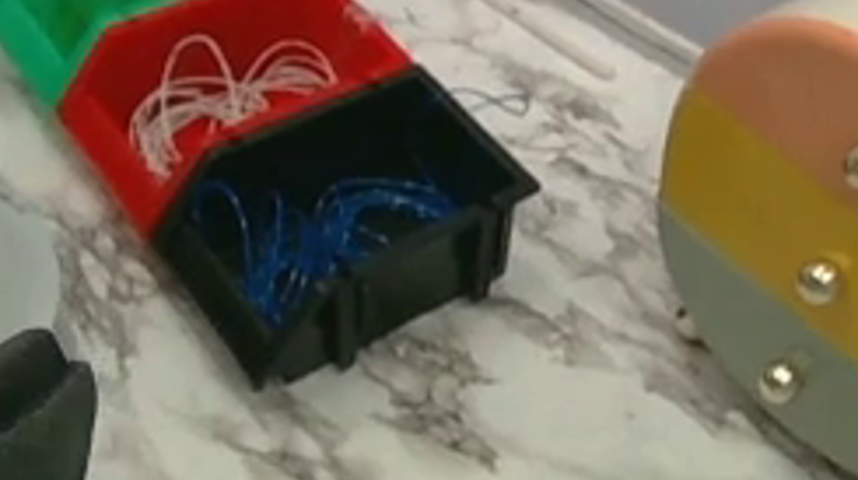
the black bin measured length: 0.187 m
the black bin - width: 0.133 m
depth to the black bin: 0.833 m
